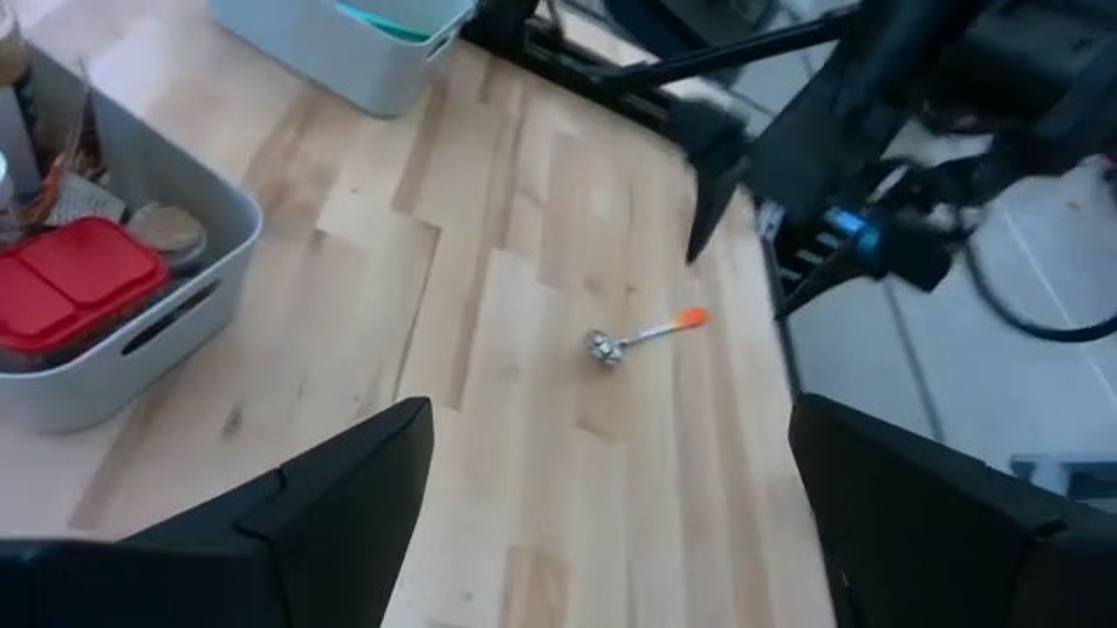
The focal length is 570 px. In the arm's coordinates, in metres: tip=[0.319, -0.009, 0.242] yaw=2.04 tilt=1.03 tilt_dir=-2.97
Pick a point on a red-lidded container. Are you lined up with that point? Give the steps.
Red-lidded container: at (79, 286)
Spot straight below the gripper: (373, 605)
Gap right in the picture: about -0.159 m
Gap up in the picture: about 0.101 m
Picture right, in the arm's axes = (cos(yaw), sin(yaw)) = (cos(2.04), sin(2.04)) = (-0.452, 0.892)
Picture up, in the arm's axes = (-sin(yaw), cos(yaw)) = (-0.892, -0.452)
Move = gap right * picture right + gap up * picture up = -0.159 * (-0.452, 0.892) + 0.101 * (-0.892, -0.452) = (-0.018, -0.187) m
Target = tip + move = (0.319, -0.009) + (-0.018, -0.187) = (0.301, -0.196) m
Length of the move = sqrt((-0.018)^2 + (-0.187)^2) = 0.188 m
Lined up (within 0.02 m)? 0.188 >= 0.02, so no
